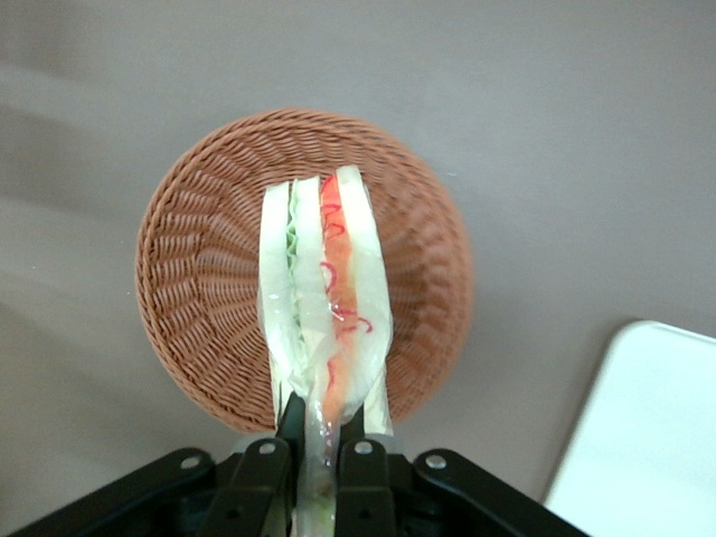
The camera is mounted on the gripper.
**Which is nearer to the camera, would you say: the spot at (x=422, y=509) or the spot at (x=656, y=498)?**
spot at (x=422, y=509)

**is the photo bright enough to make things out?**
yeah, it's lit well enough to see everything clearly, though the colours look a bit washed out.

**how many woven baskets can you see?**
just one

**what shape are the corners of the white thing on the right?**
the visible one is rounded

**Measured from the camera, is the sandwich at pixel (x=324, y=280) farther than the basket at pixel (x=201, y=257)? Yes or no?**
no

